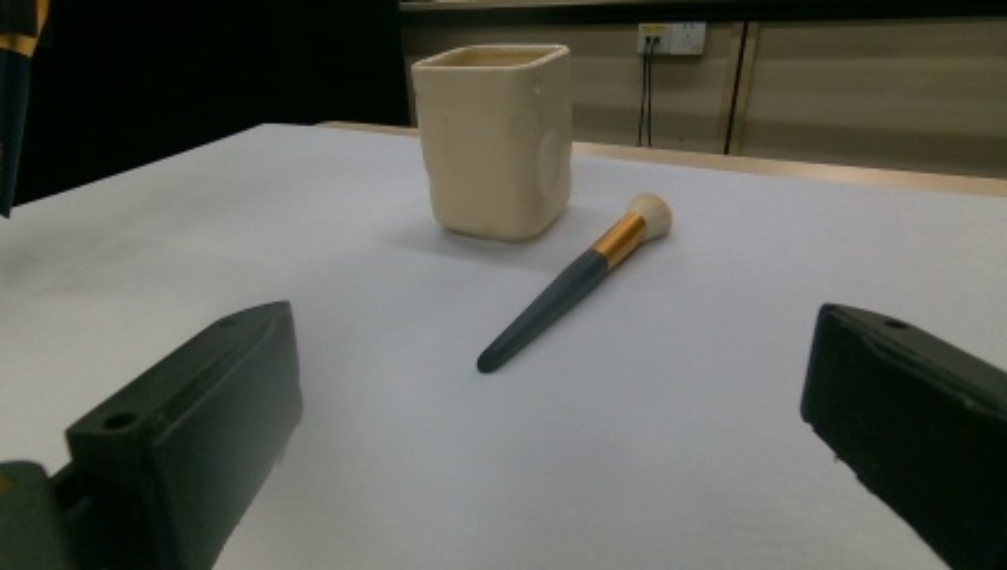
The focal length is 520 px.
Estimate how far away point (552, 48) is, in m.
0.33
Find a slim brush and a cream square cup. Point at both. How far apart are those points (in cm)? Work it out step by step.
Slim brush: pixel (644, 224), depth ≈ 31.1 cm
Cream square cup: pixel (495, 115), depth ≈ 28.7 cm
Offset in the image plane ≈ 10.7 cm
Depth offset = 31.1 − 28.7 = 2.4 cm
Distance = √(offset in the image plane² + depth offset²) = √(10.7² + 2.4²) = 11.0 cm
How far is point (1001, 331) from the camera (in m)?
0.23
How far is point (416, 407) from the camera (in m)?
0.22
